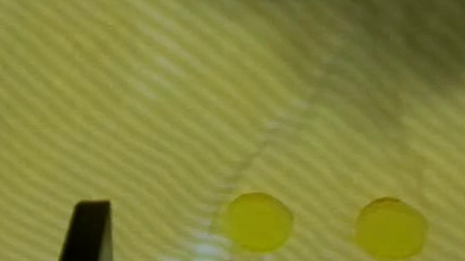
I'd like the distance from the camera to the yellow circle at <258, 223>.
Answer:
36.7 cm
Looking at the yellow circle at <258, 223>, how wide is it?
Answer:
3.5 cm
